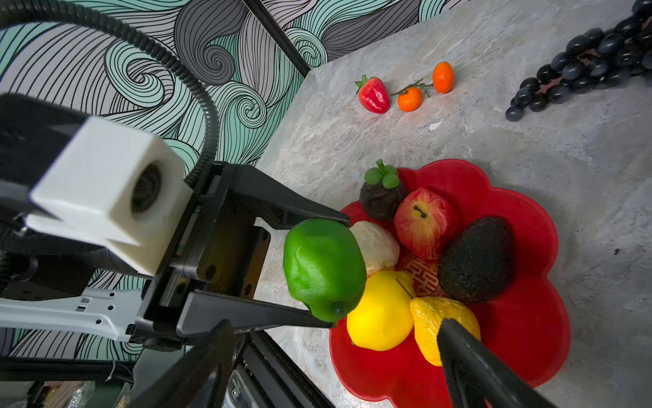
### Along its longest axis, how long is the black avocado at 476,268? No need to be exact.
approximately 8 cm

### Work out whether the red apple or the black avocado at 476,268 is the more distant one.
the red apple

